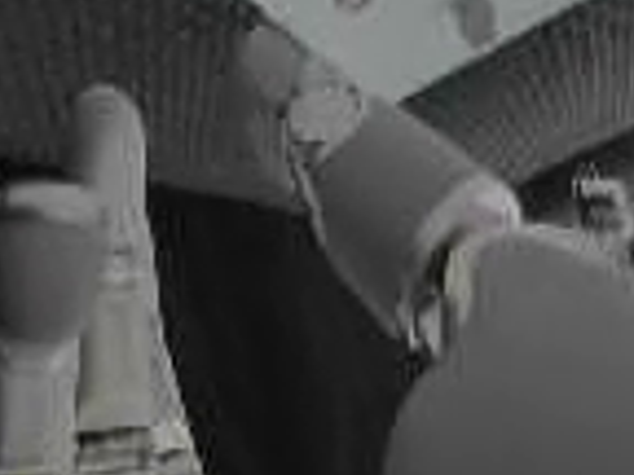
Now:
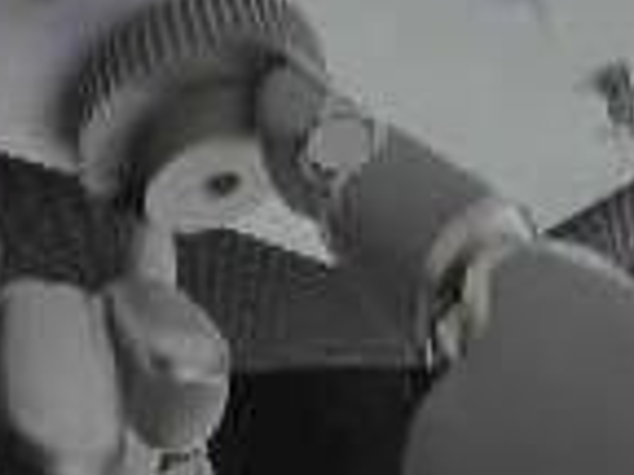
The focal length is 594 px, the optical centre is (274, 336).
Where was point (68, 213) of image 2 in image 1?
out of view
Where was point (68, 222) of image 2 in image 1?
out of view
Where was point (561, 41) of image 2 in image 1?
out of view
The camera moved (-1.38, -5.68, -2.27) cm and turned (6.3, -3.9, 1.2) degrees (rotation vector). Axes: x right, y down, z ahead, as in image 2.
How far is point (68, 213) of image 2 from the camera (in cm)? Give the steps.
Match in image 1: out of view, so can't triangulate
Depth by eye ≈ 17.1 cm
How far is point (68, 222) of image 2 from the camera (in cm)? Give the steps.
Match in image 1: out of view, so can't triangulate
Depth by eye ≈ 17.5 cm
